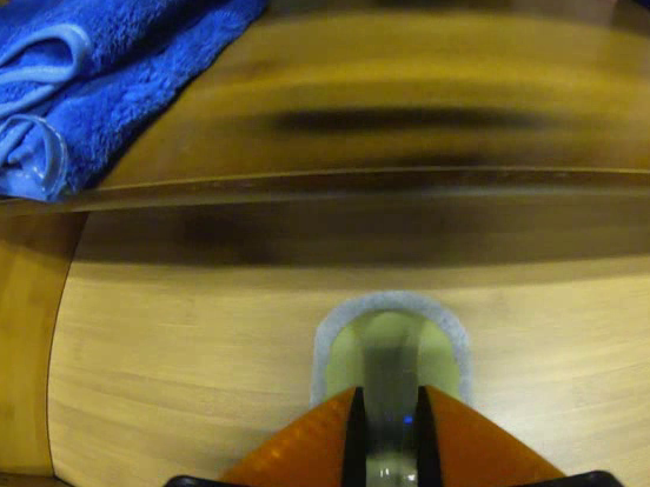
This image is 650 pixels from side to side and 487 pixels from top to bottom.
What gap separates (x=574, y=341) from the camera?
0.16 m

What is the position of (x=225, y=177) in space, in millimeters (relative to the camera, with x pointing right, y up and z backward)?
(-29, 21, -105)

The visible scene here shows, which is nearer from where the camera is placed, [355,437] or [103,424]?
[355,437]

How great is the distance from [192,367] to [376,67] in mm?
191

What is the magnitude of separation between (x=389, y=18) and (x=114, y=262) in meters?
0.24

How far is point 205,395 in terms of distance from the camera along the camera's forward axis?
0.19 meters

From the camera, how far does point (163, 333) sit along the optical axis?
0.21 metres

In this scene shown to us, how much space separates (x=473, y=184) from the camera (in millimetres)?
92

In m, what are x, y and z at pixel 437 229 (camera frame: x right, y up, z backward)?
(0.063, 0.009, -0.211)

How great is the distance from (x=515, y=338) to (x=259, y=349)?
13.3 cm

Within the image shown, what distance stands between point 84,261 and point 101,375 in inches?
3.92

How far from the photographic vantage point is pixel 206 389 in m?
0.19

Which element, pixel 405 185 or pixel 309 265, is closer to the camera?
pixel 405 185

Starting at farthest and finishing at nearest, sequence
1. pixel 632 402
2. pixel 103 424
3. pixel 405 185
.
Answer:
pixel 103 424, pixel 632 402, pixel 405 185

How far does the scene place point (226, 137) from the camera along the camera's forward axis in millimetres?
115

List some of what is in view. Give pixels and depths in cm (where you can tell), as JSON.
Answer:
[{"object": "folded blue towel", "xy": [83, 71]}, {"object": "countertop", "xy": [456, 117], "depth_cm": 10.2}, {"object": "open drawer", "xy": [160, 366], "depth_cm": 20.1}]

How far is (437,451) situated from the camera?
9.1 centimetres

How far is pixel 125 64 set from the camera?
107 millimetres
